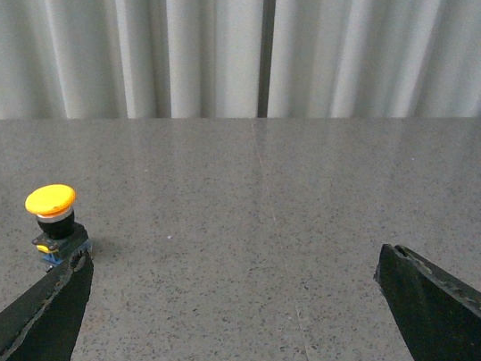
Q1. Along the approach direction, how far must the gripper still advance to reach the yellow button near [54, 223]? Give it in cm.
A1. Approximately 15.5 centimetres.

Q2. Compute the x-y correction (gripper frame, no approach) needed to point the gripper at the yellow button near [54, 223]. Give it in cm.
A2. It's 12.3 centimetres left and 10.7 centimetres down in the gripper's frame.

